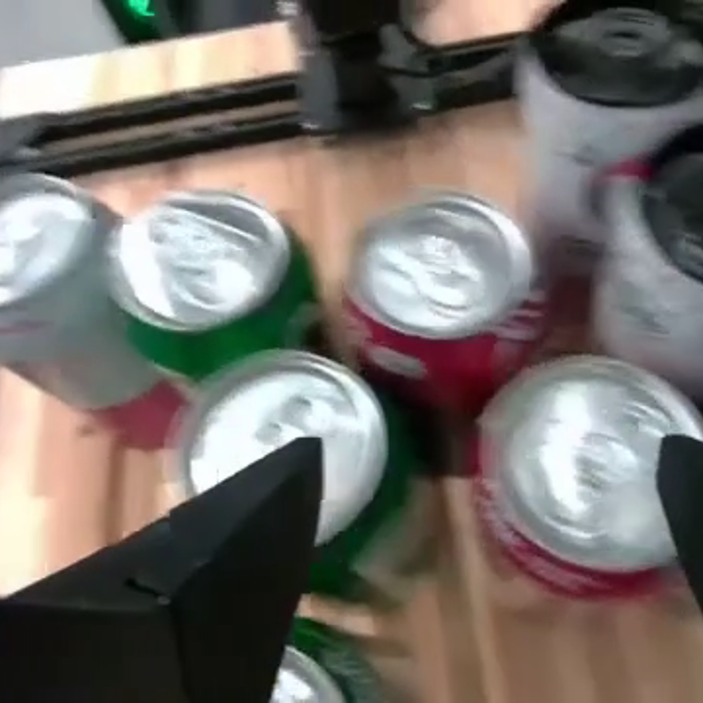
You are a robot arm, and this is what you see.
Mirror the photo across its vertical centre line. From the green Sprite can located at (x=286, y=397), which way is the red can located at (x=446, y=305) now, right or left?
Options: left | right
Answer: left
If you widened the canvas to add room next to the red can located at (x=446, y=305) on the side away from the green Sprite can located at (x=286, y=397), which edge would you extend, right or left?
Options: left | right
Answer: right
